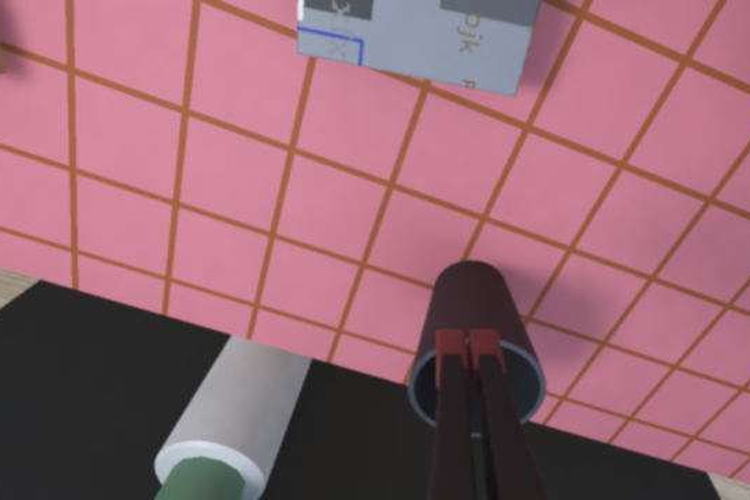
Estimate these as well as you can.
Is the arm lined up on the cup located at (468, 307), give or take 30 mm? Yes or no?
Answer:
no
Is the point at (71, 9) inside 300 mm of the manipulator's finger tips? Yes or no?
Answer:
yes
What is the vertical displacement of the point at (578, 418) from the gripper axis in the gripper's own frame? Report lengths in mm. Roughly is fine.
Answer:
211 mm down
